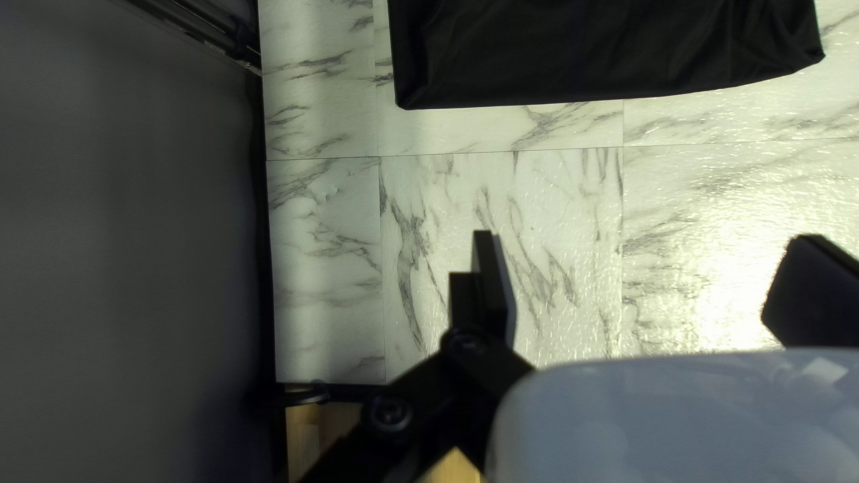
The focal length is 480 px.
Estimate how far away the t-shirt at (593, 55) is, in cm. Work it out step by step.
Real span ≈ 50.0 cm
Edges: (392, 55), (824, 55)
Span in the image = 824 - 392 = 432 px
Depth = focal length * real span / span in the image = 480 * 50.0 / 432 = 55.6 cm
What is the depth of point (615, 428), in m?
0.07
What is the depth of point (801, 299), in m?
0.13
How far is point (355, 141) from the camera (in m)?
0.64
